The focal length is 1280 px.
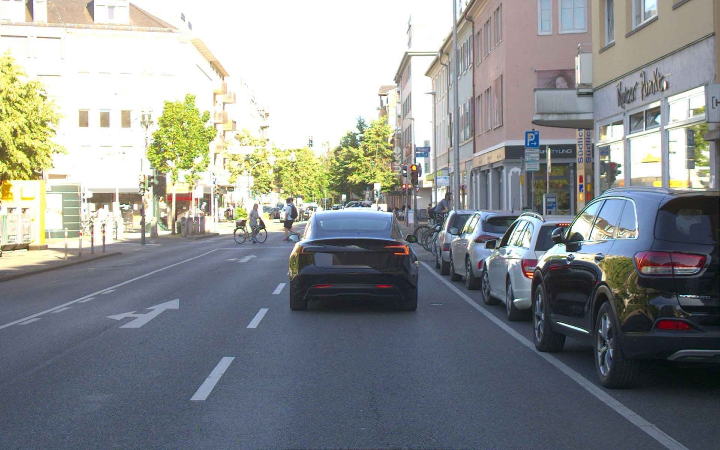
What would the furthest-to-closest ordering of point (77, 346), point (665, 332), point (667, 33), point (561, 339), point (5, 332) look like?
point (667, 33)
point (5, 332)
point (77, 346)
point (561, 339)
point (665, 332)

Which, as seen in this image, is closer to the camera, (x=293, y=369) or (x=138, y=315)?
(x=293, y=369)

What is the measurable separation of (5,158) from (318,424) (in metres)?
35.6

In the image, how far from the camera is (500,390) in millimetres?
10730

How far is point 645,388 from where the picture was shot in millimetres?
10126

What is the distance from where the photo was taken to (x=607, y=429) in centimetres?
894

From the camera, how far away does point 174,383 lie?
11.2 m

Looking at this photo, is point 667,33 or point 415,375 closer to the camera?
point 415,375

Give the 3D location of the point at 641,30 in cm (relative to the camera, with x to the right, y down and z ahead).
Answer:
(663, -439, 2996)

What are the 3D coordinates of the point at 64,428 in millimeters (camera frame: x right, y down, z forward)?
(-1996, 1408, 8738)

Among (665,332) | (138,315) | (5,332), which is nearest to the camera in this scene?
(665,332)

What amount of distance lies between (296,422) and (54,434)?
1677 mm

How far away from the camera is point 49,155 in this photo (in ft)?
152

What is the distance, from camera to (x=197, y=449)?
8118 millimetres

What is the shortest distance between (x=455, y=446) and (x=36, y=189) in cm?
3875

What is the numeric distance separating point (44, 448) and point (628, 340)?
4854 millimetres

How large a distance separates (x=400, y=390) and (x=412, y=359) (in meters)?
2.30

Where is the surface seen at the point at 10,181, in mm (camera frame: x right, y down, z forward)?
(-11724, -1316, 43409)

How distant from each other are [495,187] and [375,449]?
5522 centimetres

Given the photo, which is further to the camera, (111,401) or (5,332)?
(5,332)

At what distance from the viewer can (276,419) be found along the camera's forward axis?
363 inches

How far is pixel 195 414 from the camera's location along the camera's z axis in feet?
31.0

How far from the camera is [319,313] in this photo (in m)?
18.3
